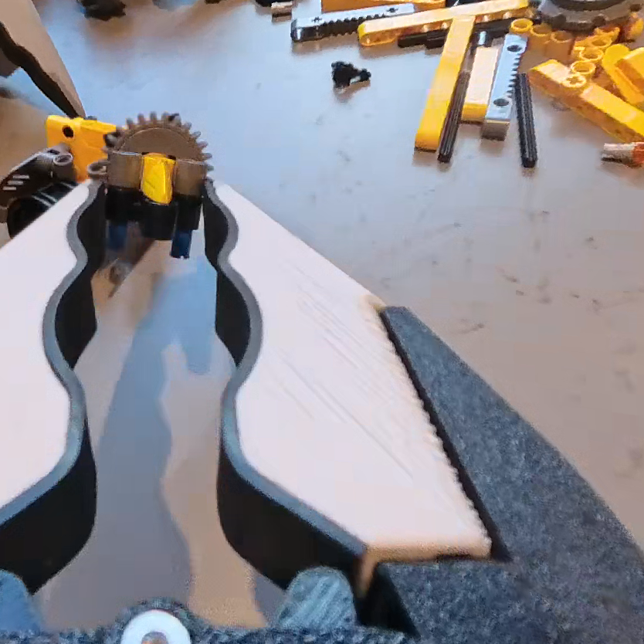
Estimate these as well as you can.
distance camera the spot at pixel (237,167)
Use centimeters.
24.2 centimeters.
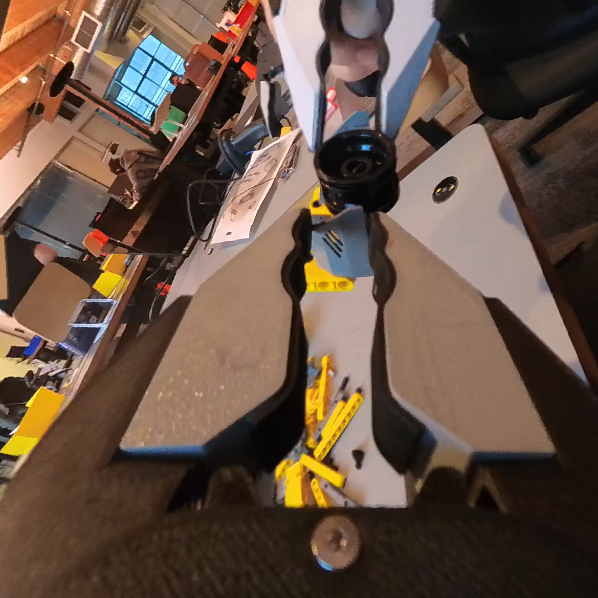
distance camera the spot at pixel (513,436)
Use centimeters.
6.5 centimeters.
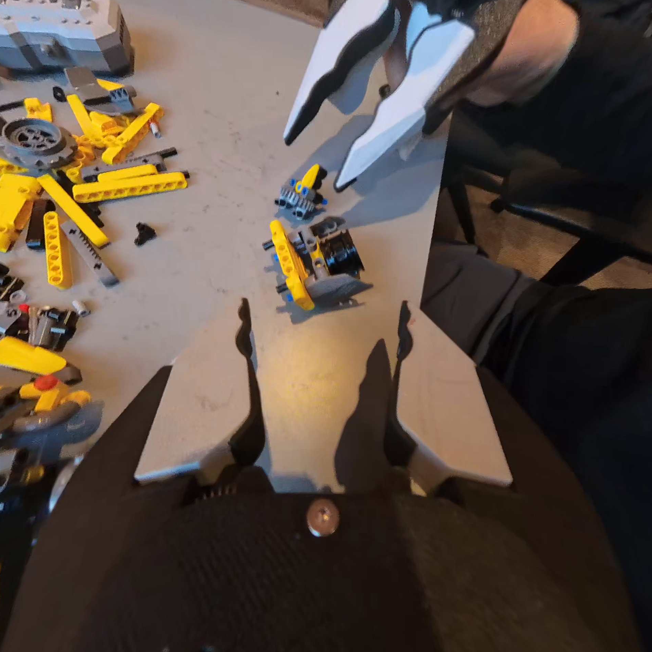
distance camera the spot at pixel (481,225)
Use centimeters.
115.6 centimeters.
